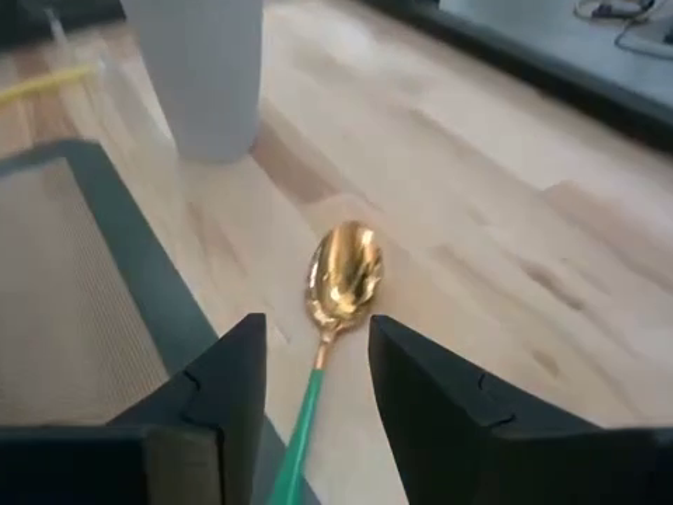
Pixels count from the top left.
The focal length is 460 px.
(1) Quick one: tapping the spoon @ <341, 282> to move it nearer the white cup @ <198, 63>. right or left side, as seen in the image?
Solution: right
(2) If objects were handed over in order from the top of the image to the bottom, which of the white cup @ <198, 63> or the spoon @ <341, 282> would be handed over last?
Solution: the spoon
